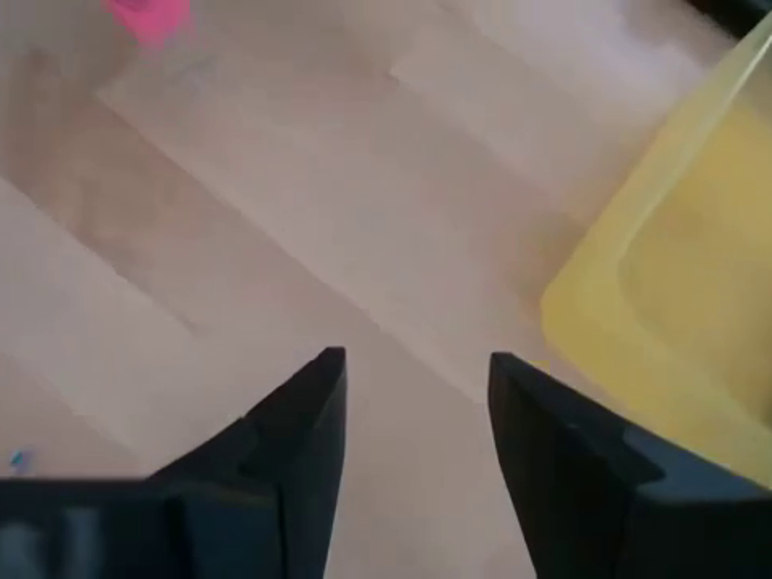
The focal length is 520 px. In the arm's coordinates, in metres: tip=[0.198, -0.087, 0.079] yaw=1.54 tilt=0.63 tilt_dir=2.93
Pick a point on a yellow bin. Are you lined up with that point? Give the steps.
Yellow bin: pixel (711, 298)
Where the gripper would land if lowered straight down: (362, 396)
Offset right in the picture ≈ 0.157 m
Offset up in the picture ≈ 0.045 m
Picture right, in the arm's axes = (cos(yaw), sin(yaw)) = (cos(1.54), sin(1.54)) = (0.031, 1.000)
Picture up, in the arm's axes = (-sin(yaw), cos(yaw)) = (-1.000, 0.031)
Move = offset right · picture right + offset up · picture up = 0.157 · (0.031, 1.000) + 0.045 · (-1.000, 0.031) = (-0.040, 0.158) m
Target = tip + move = (0.198, -0.087) + (-0.040, 0.158) = (0.158, 0.071) m
Length of the move = √((-0.040)² + 0.158²) = 0.163 m
Lined up (within 0.02 m)? 0.163 ≥ 0.02, so no
